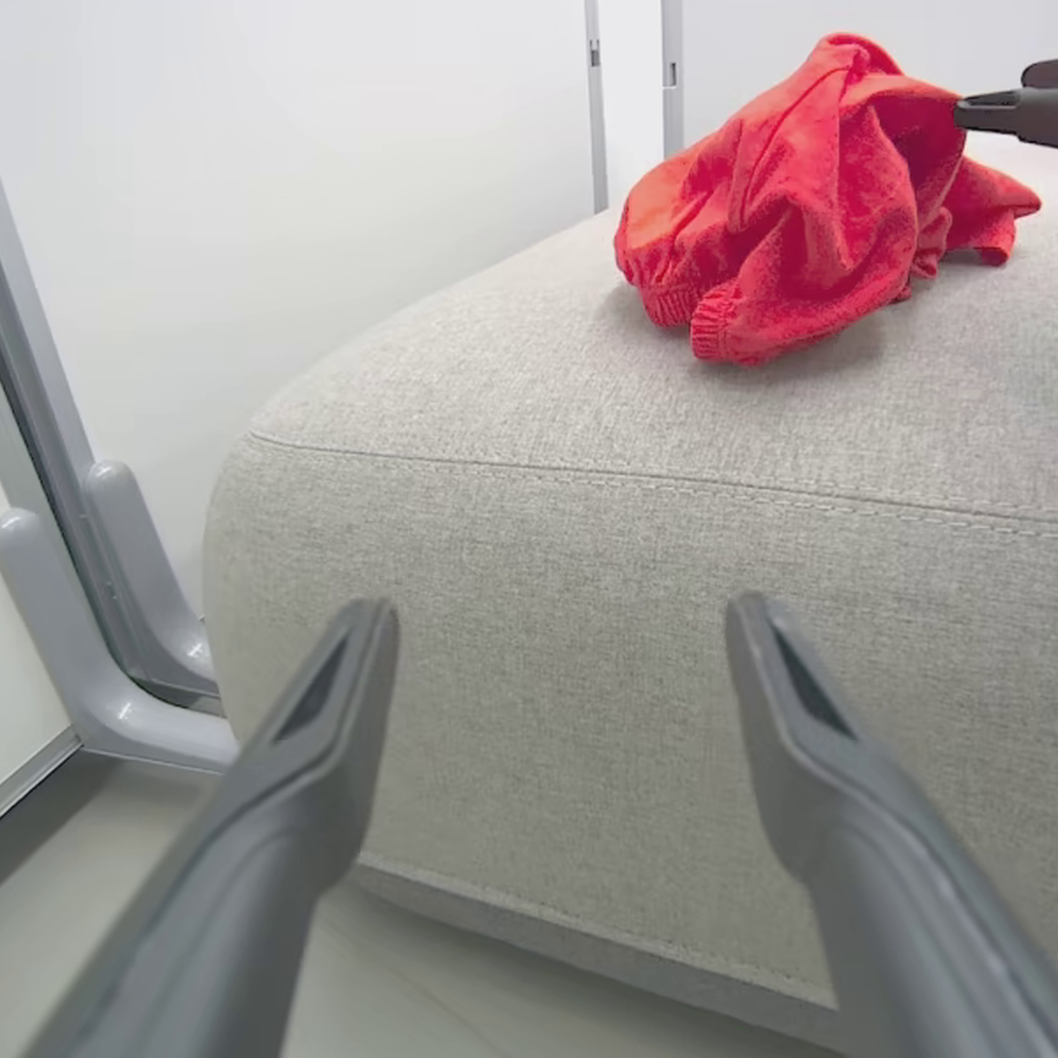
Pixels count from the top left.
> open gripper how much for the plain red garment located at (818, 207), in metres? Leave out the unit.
0.083
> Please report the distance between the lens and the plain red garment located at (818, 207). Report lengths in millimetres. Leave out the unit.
279
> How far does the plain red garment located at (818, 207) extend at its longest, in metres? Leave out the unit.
0.119
